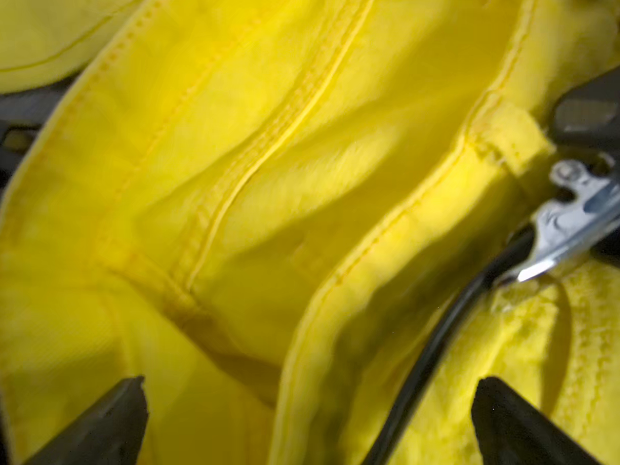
Is the spot at column 368, row 111 less than 6 centimetres out from the lens? True or false?
=> False
Is the spot at column 93, row 443 more than 20 centimetres from where the picture was taken? True or false?
=> False
depth of the spot at column 379, row 79
=> Around 12.9 centimetres
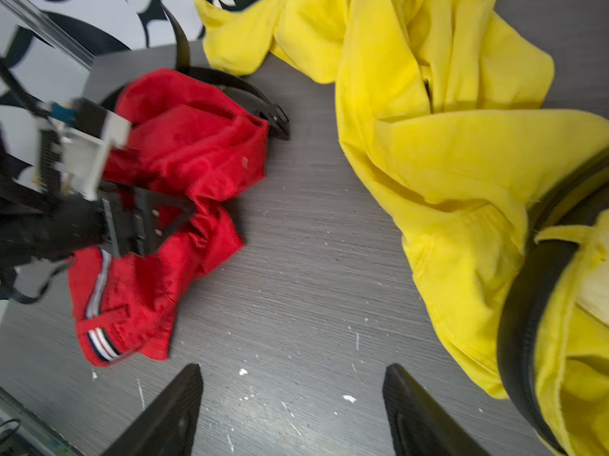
Is the spot at column 521, row 312 less than 10 centimetres out from the lens? True or false?
=> False
Is the spot at column 514, row 62 more than 60 centimetres from where the picture was taken? True or false?
=> False
depth of the spot at column 494, row 66
=> Around 28.2 centimetres
